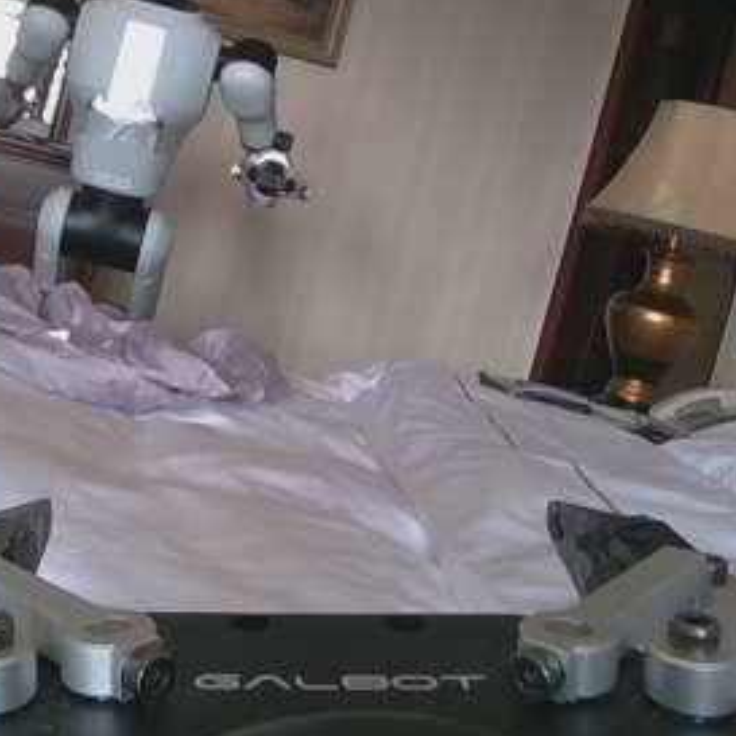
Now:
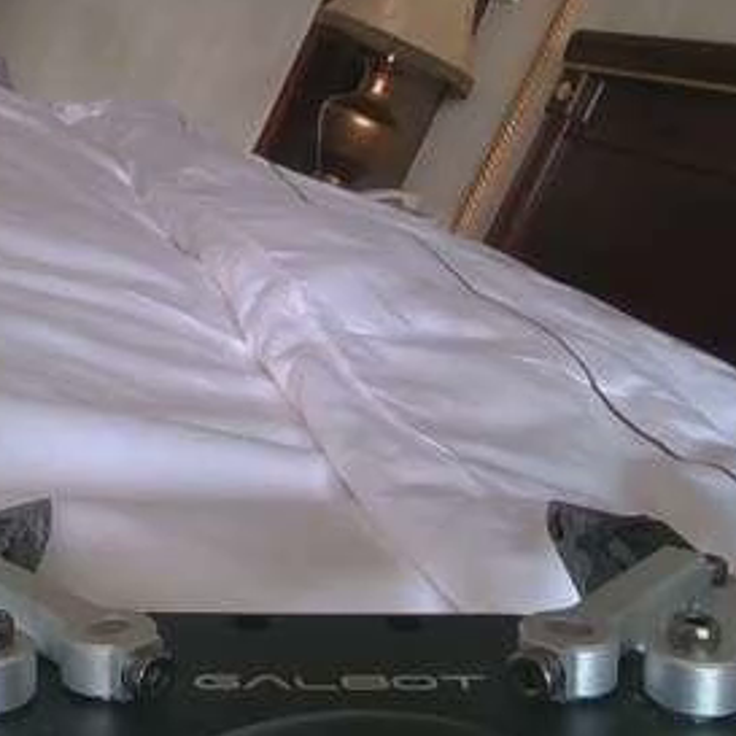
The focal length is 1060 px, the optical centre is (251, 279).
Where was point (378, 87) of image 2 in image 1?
[665, 276]
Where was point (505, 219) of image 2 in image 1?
out of view
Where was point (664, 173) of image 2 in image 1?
out of view
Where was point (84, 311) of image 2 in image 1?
out of view
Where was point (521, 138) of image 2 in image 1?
out of view
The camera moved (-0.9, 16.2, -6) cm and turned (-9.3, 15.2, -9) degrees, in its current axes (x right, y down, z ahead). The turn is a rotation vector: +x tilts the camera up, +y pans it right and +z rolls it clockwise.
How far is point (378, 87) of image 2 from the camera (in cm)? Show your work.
Same point in image 1: (665, 276)
Lens distortion: small
Corrected for the turn = (665, 276) rotated by (9.3, -15.2, 9) degrees = (377, 148)
Disparity in y = 148 − 87 = 61 px
Pixels from centre = 148 − 279 = -131 px
Depth = (focal length × move down − pixels from centre × move ahead) ÷ disparity = (1060 × 16.2 − (-131) × (-6)) ÷ 61 = (17172 − 786) ÷ 61 = 16386 ÷ 61 = 268.6 cm
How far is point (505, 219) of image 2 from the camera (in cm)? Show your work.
Same point in image 1: out of view, so can't triangulate
Depth ≈ 226.4 cm
